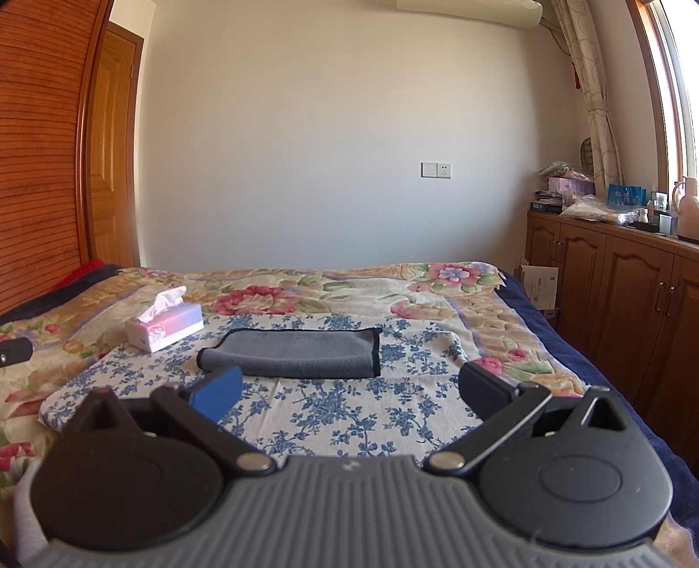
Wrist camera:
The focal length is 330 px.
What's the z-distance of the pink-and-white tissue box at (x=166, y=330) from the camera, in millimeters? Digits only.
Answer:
534
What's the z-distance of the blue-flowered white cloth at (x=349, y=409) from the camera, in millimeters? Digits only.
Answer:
378
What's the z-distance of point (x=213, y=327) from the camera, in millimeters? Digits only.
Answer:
639
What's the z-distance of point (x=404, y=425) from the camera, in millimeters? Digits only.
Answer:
342
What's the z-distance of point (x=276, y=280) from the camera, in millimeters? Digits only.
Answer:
1008
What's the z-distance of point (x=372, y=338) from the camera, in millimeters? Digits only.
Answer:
559
